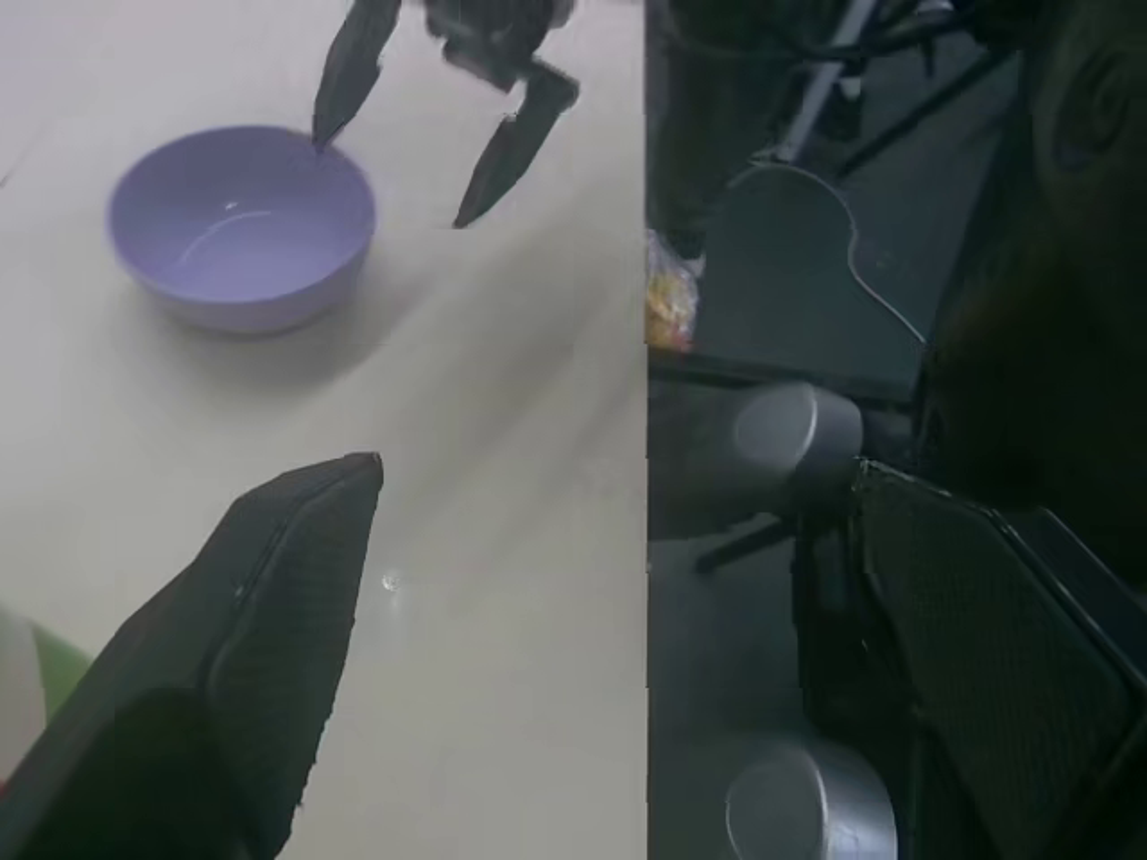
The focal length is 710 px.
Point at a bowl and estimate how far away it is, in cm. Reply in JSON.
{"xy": [244, 228], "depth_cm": 38.5}
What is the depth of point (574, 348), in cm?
39.4
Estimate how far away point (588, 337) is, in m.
0.399
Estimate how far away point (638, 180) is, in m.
0.471
